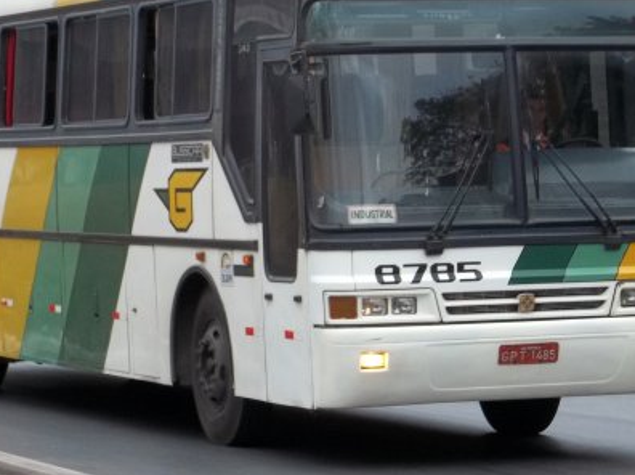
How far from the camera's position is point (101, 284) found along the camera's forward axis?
16.1 meters

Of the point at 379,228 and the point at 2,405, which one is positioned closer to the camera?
the point at 379,228

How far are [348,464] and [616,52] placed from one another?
2990 mm

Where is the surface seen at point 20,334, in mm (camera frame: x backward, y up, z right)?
(-17803, -788, -2416)

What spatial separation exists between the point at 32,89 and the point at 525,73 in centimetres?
567

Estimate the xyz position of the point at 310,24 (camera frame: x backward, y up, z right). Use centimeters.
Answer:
(-1278, 124, -4)

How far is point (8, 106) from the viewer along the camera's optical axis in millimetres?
17950

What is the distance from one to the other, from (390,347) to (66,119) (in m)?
5.13

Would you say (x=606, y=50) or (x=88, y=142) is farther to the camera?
(x=88, y=142)

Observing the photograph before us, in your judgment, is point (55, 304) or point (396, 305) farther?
point (55, 304)

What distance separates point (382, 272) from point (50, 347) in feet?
17.3

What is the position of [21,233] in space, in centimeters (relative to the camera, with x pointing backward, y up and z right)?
(-1769, 3, -239)

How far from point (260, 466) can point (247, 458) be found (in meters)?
0.40

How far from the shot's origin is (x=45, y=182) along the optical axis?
17.1m

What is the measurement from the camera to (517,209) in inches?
501

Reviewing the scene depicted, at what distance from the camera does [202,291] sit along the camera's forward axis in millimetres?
14471

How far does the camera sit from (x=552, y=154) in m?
12.9

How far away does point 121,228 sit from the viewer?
1564cm

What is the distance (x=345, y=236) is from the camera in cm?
1251

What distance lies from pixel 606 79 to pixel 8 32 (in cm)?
649

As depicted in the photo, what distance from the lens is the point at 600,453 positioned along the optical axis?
13892 mm
